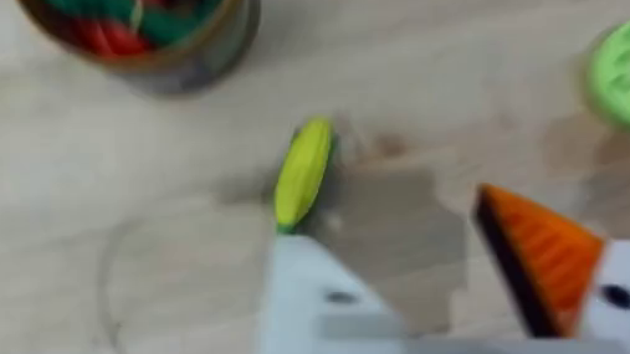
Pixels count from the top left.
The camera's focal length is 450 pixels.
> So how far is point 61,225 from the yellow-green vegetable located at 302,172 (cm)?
roughly 19.7 centimeters
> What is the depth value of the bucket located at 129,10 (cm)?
Maybe 28.5 centimeters.
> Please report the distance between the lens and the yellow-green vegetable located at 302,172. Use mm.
I'd estimate 332 millimeters.
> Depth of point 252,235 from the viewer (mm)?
Depth: 360 millimeters.
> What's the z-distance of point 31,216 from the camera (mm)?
Depth: 361 millimeters.
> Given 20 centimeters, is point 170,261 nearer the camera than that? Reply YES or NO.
NO.
